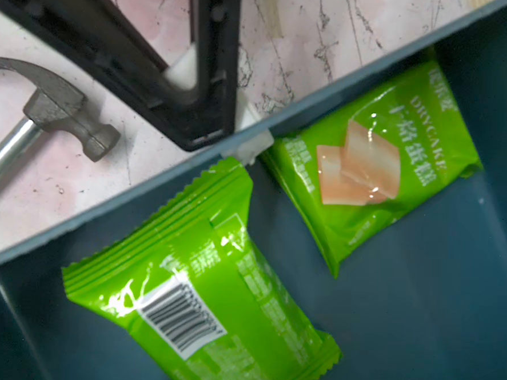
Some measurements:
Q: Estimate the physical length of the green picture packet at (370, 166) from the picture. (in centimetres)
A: Maybe 6.7 centimetres.
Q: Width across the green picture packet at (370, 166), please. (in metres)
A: Somewhere near 0.042 metres.
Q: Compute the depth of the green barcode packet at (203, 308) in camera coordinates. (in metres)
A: 0.103 metres from the camera.
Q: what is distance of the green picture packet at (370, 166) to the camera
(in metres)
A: Somewhere near 0.130 metres.
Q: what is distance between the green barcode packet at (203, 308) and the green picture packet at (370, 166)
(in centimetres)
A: I get 7.0 centimetres.
